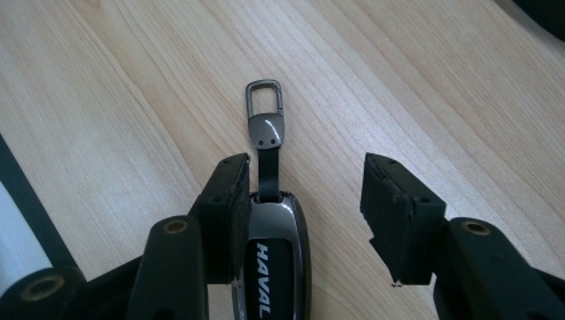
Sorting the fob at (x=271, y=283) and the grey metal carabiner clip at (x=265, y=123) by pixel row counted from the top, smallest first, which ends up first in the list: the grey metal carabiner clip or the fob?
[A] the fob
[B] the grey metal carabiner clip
[B] the grey metal carabiner clip
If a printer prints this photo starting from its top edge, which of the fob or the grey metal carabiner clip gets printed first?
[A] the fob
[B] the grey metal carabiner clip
[B] the grey metal carabiner clip
